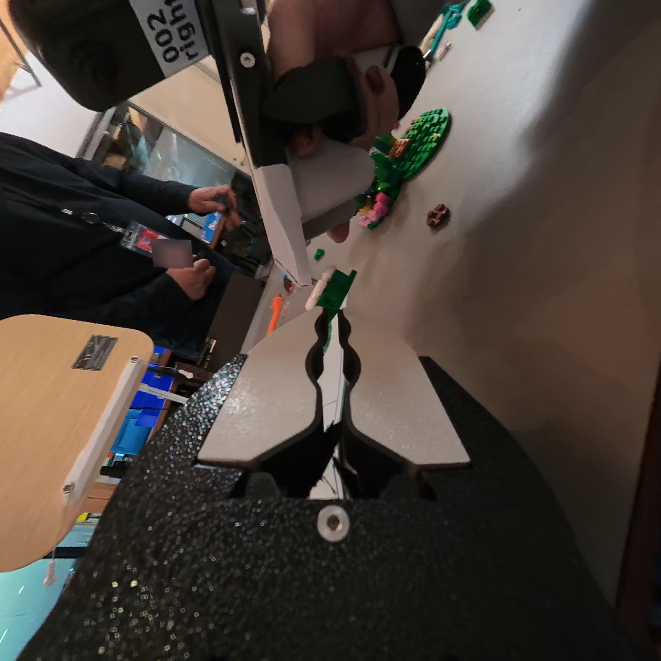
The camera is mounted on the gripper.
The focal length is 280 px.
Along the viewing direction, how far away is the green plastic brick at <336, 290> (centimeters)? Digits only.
14.4

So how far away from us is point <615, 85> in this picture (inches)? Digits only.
4.8

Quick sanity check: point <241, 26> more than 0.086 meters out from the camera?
Yes.

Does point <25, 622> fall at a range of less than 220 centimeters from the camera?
No.

